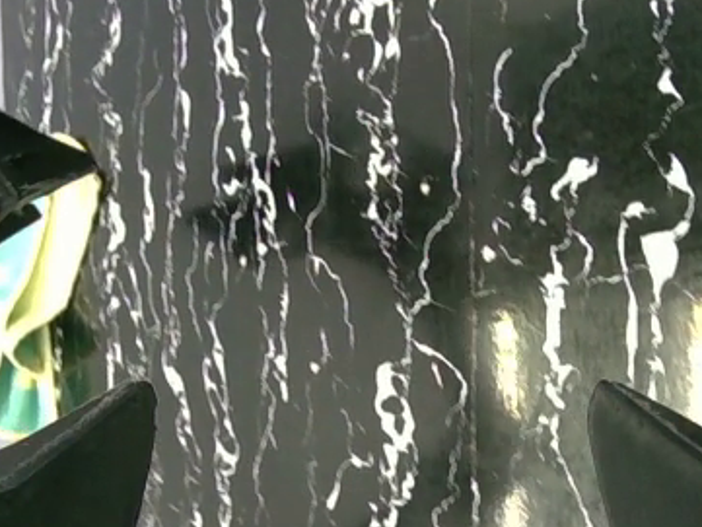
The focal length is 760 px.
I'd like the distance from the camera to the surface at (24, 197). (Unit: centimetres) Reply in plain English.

Roughly 43.6 cm from the viewpoint.

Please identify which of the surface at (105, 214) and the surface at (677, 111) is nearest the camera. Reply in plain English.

Pretty sure it's the surface at (677, 111).

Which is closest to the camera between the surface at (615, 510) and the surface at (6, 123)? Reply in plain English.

The surface at (615, 510) is in front.

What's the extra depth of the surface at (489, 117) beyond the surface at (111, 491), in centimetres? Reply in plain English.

Depth difference is 21.4 cm.

